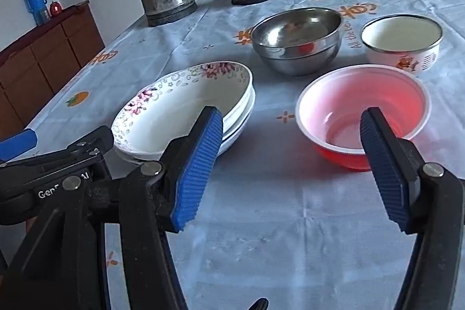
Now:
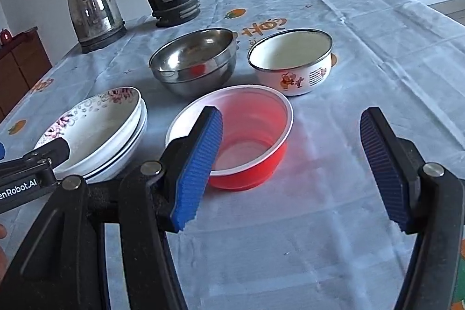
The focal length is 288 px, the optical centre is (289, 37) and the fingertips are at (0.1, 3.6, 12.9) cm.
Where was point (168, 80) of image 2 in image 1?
[272, 56]
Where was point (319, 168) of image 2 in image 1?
[442, 149]
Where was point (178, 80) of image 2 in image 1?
[283, 57]
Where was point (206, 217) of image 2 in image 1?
[331, 200]
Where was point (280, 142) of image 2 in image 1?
[425, 119]
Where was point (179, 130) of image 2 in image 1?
[307, 108]
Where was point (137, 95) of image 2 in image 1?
[243, 69]
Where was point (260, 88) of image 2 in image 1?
[387, 68]
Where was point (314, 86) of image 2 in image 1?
[424, 70]
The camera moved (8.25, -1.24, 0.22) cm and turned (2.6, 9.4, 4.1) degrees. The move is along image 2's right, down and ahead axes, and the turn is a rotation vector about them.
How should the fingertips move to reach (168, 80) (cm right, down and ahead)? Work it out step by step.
Same point in image 1: (272, 56)
Lens distortion: too large to triangulate
Estimated depth ≈ 34.1 cm
Right of the camera ≈ -15.4 cm
Down from the camera ≈ 5.5 cm
Offset = (right, down, depth) - fingertips = (-15.4, 5.5, 34.1) - (0.1, 3.6, 12.9) = (-15.5, 1.9, 21.2) cm
Would the fingertips close on that exact spot? no
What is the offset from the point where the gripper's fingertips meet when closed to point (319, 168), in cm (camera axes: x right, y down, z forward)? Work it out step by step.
Same point in image 1: (442, 149)
Lens distortion: too large to triangulate
Estimated depth ≈ 23.7 cm
Right of the camera ≈ 2.7 cm
Down from the camera ≈ 11.7 cm
Offset = (right, down, depth) - fingertips = (2.7, 11.7, 23.7) - (0.1, 3.6, 12.9) = (2.6, 8.1, 10.8) cm
Would the fingertips close on that exact spot? no
